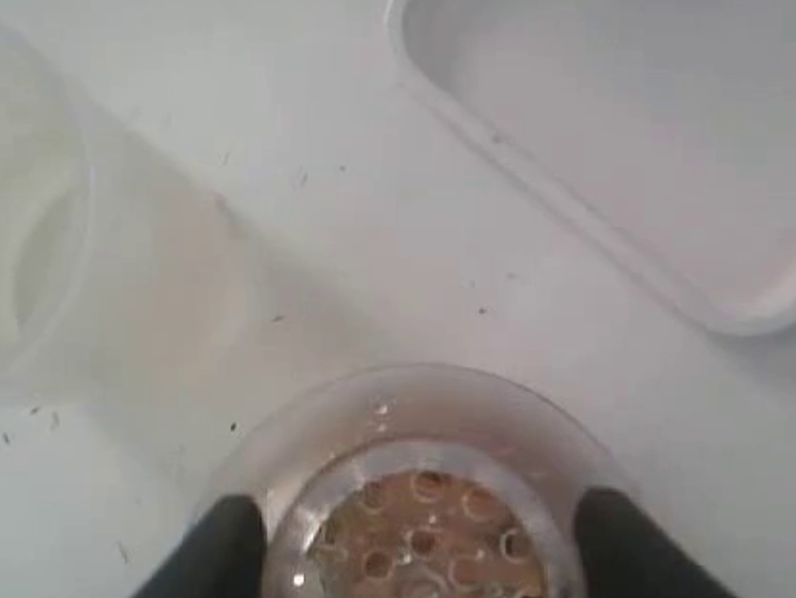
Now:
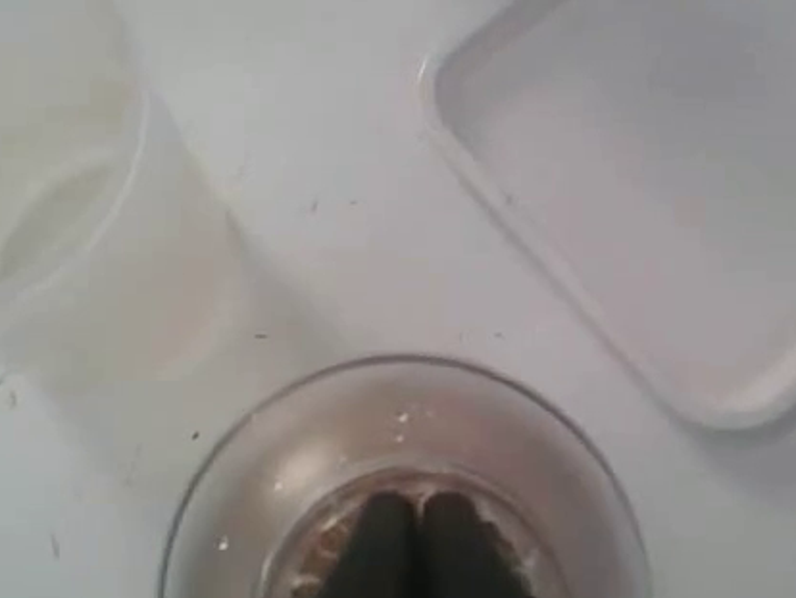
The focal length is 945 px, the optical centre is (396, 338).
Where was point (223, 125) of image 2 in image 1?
[200, 112]
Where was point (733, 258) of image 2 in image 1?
[742, 154]
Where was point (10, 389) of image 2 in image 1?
[51, 410]
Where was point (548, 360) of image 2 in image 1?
[564, 294]
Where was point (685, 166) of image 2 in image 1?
[678, 64]
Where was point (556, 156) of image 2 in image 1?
[541, 80]
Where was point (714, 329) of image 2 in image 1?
[730, 233]
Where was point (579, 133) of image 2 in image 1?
[562, 50]
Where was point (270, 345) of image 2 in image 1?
[286, 327]
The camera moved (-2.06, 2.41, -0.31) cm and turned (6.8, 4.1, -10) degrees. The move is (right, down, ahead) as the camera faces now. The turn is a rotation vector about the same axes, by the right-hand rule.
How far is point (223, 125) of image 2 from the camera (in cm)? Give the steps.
Match in image 1: (200, 112)
Lens distortion: small
Without the rotation = (200, 112) rotated by (-6.8, -4.1, 10) degrees = (167, 189)
Disparity in y = 189 - 125 = 64 px
Pixels from centre = 189 - 338 = -149 px
Depth = (focal length * move down - pixels from centre * move ahead) / disparity = (945 * 2.41 - (-149) * (-0.31)) / 64 = (2277.45 - 46.19) / 64 = 2231.26 / 64 = 34.9 cm
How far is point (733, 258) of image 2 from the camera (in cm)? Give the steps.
Match in image 1: (742, 154)
Lens distortion: small
Without the rotation = (742, 154) rotated by (-6.8, -4.1, 10) degrees = (680, 325)
Disparity in y = 325 - 258 = 67 px
Pixels from centre = 325 - 338 = -13 px
Depth = (focal length * move down - pixels from centre * move ahead) / disparity = (945 * 2.41 - (-13) * (-0.31)) / 67 = (2277.45 - 4.03) / 67 = 2273.42 / 67 = 33.9 cm
